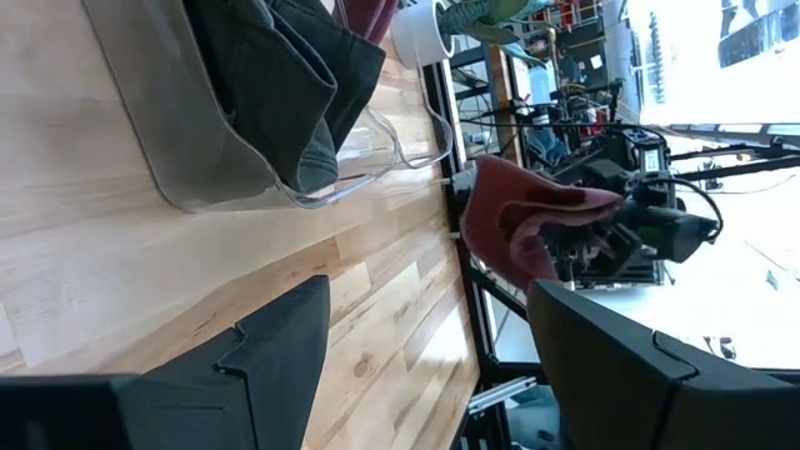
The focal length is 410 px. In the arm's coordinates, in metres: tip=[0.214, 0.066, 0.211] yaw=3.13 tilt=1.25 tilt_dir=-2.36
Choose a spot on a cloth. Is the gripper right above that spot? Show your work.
Cloth: at (293, 68)
Going straight down, the gripper lands at: (23, 341)
Error right in the image ≈ 0.015 m
Error up in the image ≈ 0.128 m
Image right, in the arm's axes = (cos(yaw), sin(yaw)) = (cos(3.13), sin(3.13)) = (-1.000, 0.012)
Image up, in the arm's axes = (-sin(yaw), cos(yaw)) = (-0.012, -1.000)
Move = error right · image right + error up · image up = 0.015 · (-1.000, 0.012) + 0.128 · (-0.012, -1.000) = (-0.017, -0.128) m
Goal = tip + move = (0.214, 0.066) + (-0.017, -0.128) = (0.197, -0.062) m
Length of the move = √((-0.017)² + (-0.128)²) = 0.129 m
Lined up (within 0.02 m)? 0.129 ≥ 0.02, so no
